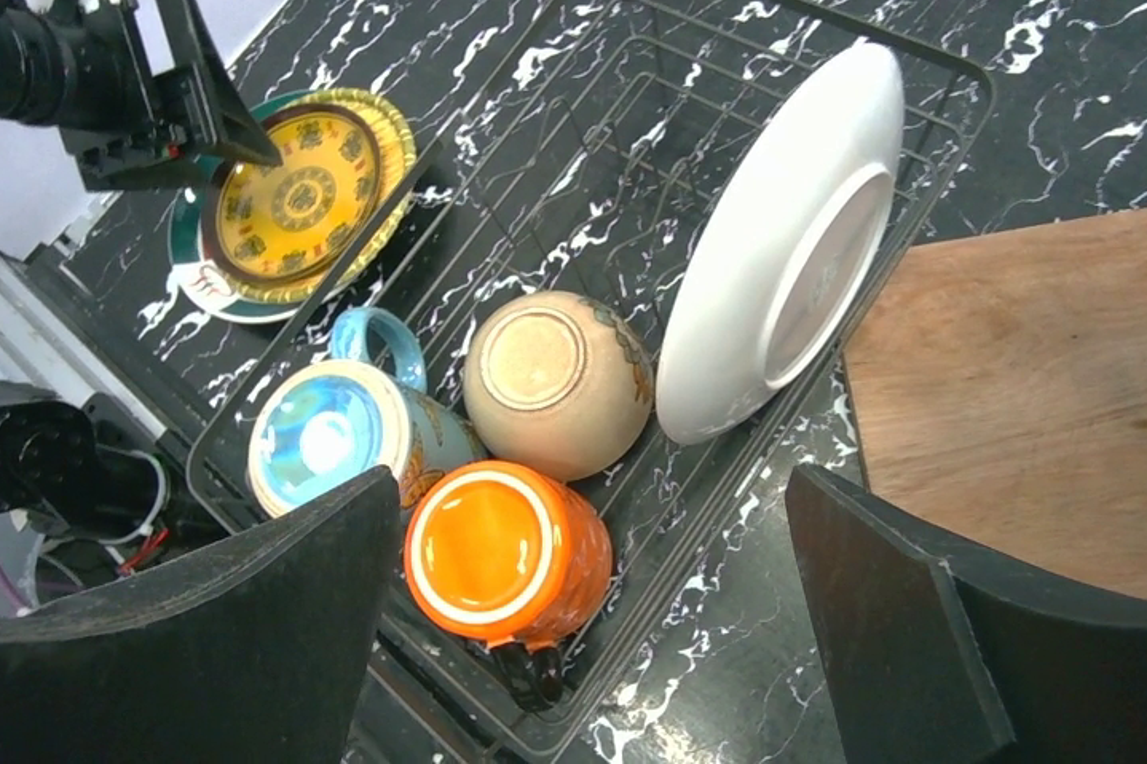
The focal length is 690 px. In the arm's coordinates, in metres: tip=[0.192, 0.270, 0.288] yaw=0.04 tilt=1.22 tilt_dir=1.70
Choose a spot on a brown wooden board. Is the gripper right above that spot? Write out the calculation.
Brown wooden board: at (1037, 444)
Going straight down, the gripper lands at: (704, 572)
Error right in the picture ≈ 0.185 m
Error up in the picture ≈ 0.061 m
Picture right, in the arm's axes = (cos(yaw), sin(yaw)) = (cos(0.04), sin(0.04)) = (0.999, 0.040)
Picture up, in the arm's axes = (-sin(yaw), cos(yaw)) = (-0.040, 0.999)
Move = error right · picture right + error up · picture up = 0.185 · (0.999, 0.040) + 0.061 · (-0.040, 0.999) = (0.182, 0.068) m
Target = tip + move = (0.192, 0.270) + (0.182, 0.068) = (0.374, 0.338) m
Distance to move = √(0.182² + 0.068²) = 0.194 m
Lined up (within 0.02 m)? 0.194 ≥ 0.02, so no
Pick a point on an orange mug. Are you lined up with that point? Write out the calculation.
Orange mug: at (506, 536)
Going straight down, the gripper lands at: (704, 572)
Error right in the picture ≈ -0.081 m
Error up in the picture ≈ 0.009 m
Picture right, in the arm's axes = (cos(yaw), sin(yaw)) = (cos(0.04), sin(0.04)) = (0.999, 0.040)
Picture up, in the arm's axes = (-sin(yaw), cos(yaw)) = (-0.040, 0.999)
Move = error right · picture right + error up · picture up = -0.081 · (0.999, 0.040) + 0.009 · (-0.040, 0.999) = (-0.081, 0.006) m
Target = tip + move = (0.192, 0.270) + (-0.081, 0.006) = (0.111, 0.276) m
Distance to move = √((-0.081)² + 0.006²) = 0.081 m
Lined up (within 0.02 m)? 0.081 ≥ 0.02, so no
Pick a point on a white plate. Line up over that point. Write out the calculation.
White plate: at (788, 244)
Going straight down, the gripper lands at: (704, 572)
Error right in the picture ≈ 0.053 m
Error up in the picture ≈ 0.109 m
Picture right, in the arm's axes = (cos(yaw), sin(yaw)) = (cos(0.04), sin(0.04)) = (0.999, 0.040)
Picture up, in the arm's axes = (-sin(yaw), cos(yaw)) = (-0.040, 0.999)
Move = error right · picture right + error up · picture up = 0.053 · (0.999, 0.040) + 0.109 · (-0.040, 0.999) = (0.049, 0.111) m
Target = tip + move = (0.192, 0.270) + (0.049, 0.111) = (0.241, 0.381) m
Distance to move = √(0.049² + 0.111²) = 0.121 m
Lined up to begin with (within 0.02 m)? 0.121 ≥ 0.02, so no
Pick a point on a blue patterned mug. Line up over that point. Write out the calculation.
Blue patterned mug: at (351, 420)
Going straight down, the gripper lands at: (704, 572)
Error right in the picture ≈ -0.147 m
Error up in the picture ≈ 0.062 m
Picture right, in the arm's axes = (cos(yaw), sin(yaw)) = (cos(0.04), sin(0.04)) = (0.999, 0.040)
Picture up, in the arm's axes = (-sin(yaw), cos(yaw)) = (-0.040, 0.999)
Move = error right · picture right + error up · picture up = -0.147 · (0.999, 0.040) + 0.062 · (-0.040, 0.999) = (-0.149, 0.056) m
Target = tip + move = (0.192, 0.270) + (-0.149, 0.056) = (0.043, 0.326) m
Distance to move = √((-0.149)² + 0.056²) = 0.159 m
Lined up to begin with (within 0.02 m)? 0.159 ≥ 0.02, so no
